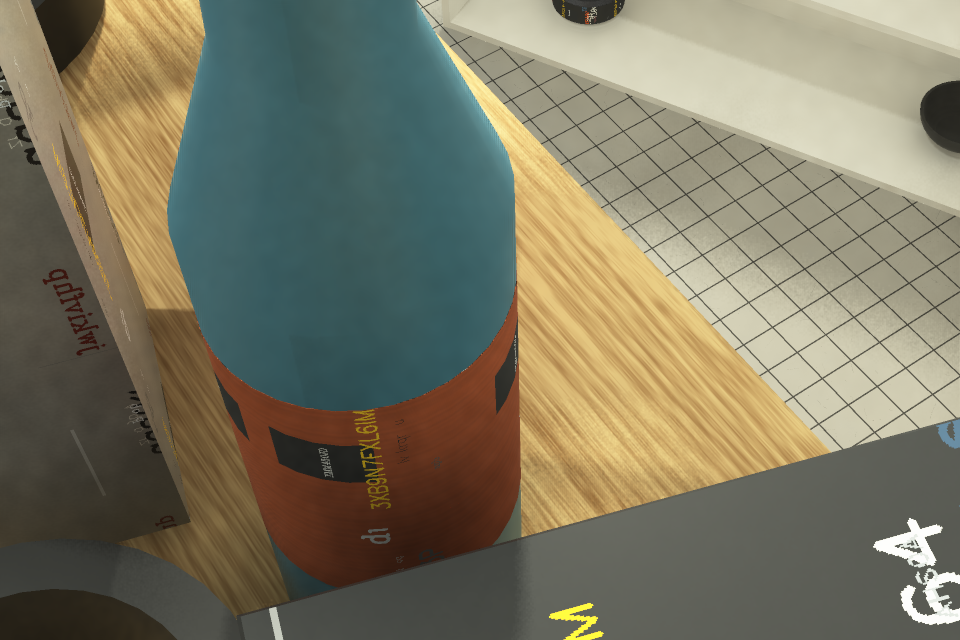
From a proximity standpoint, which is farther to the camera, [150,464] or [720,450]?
[720,450]

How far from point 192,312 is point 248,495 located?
0.203ft

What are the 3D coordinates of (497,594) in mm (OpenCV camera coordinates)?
(3, 48, 257)

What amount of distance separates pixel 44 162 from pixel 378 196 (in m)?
0.08

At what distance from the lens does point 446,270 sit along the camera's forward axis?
23.6 centimetres

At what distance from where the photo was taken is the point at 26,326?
29.3 centimetres

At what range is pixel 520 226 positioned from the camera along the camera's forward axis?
424 mm

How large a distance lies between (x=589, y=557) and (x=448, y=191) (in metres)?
0.07

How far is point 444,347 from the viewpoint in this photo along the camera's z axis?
0.25 metres

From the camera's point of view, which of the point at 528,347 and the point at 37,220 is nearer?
the point at 37,220

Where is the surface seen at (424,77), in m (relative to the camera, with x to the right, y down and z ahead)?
(-0.008, -0.037, 0.221)

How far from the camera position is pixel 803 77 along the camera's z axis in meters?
1.64

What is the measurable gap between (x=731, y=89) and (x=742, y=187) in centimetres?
13.5

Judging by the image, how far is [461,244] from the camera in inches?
9.30

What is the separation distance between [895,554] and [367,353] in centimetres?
10.0

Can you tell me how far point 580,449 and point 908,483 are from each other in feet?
0.41

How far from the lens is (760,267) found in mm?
1497

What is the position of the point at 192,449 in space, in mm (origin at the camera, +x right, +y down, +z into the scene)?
(-75, 34, 384)

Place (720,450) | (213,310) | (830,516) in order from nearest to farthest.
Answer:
(213,310)
(830,516)
(720,450)

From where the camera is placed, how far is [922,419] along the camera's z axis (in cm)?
138.7

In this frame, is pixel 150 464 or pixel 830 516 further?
pixel 150 464

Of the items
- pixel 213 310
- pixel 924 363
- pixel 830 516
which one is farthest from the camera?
pixel 924 363

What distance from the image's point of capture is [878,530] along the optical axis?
0.26 meters
